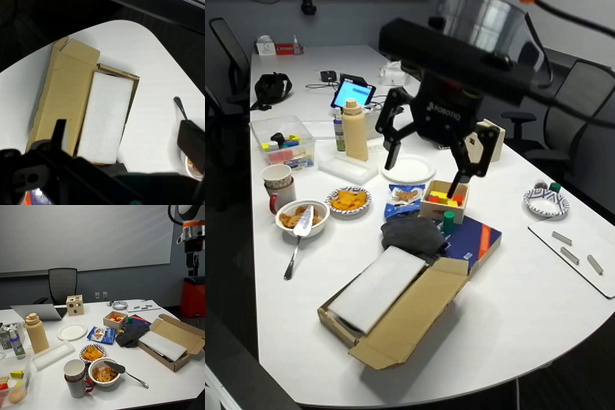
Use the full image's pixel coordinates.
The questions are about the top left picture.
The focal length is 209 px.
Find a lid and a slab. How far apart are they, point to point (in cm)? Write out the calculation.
Lid: at (68, 91), depth: about 49.4 cm
Slab: at (108, 116), depth: about 54.1 cm
Gap across the image: about 11.8 cm
Depth gap = 54.1 - 49.4 = 4.7 cm
Straight-line distance = sqrt(gap across the image^2 + depth gap^2) = sqrt(11.8^2 + 4.7^2) = 12.7 cm
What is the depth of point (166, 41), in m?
1.45
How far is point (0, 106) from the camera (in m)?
0.55
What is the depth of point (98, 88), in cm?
52.4
